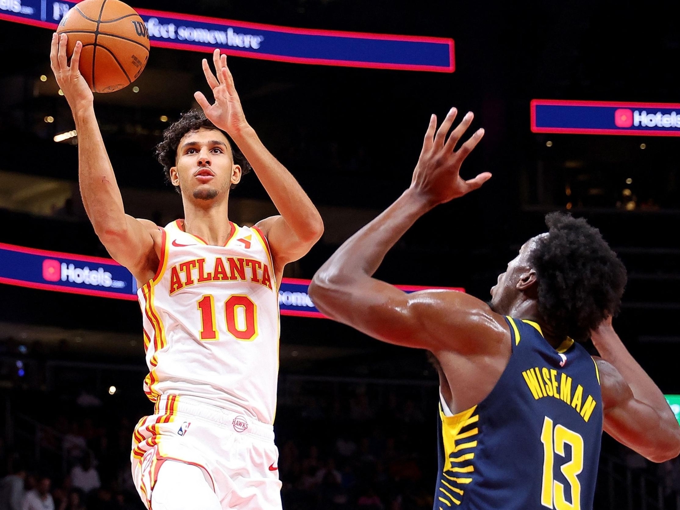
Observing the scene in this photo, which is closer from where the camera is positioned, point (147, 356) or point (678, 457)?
point (147, 356)

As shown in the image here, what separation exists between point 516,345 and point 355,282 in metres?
0.48

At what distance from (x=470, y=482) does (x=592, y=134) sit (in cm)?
1607

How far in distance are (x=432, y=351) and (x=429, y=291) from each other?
0.54ft

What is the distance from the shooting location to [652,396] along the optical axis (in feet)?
10.8

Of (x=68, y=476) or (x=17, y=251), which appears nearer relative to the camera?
(x=68, y=476)

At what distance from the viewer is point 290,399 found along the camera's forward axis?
693 inches

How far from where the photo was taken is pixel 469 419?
2795mm

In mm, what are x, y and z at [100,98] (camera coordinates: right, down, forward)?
(-5496, -3578, 23281)

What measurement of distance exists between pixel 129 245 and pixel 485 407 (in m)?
2.01

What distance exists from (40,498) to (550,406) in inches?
374

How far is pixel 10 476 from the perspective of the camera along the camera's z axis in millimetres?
11292

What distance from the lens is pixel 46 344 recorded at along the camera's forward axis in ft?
85.6

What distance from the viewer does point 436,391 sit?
18.6m

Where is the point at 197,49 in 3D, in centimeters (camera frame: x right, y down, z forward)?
(-235, -338, 1678)

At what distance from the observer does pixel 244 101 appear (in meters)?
23.7

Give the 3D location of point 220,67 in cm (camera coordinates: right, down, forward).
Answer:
(-48, -75, 408)

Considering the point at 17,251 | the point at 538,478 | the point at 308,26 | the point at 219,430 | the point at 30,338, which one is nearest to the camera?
the point at 538,478

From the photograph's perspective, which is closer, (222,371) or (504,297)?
(504,297)

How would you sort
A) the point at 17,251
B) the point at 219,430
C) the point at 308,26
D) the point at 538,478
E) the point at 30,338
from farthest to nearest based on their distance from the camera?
the point at 30,338 → the point at 308,26 → the point at 17,251 → the point at 219,430 → the point at 538,478

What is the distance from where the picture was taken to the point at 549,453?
110 inches

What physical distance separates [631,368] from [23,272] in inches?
504

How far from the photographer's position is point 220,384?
4.14 metres
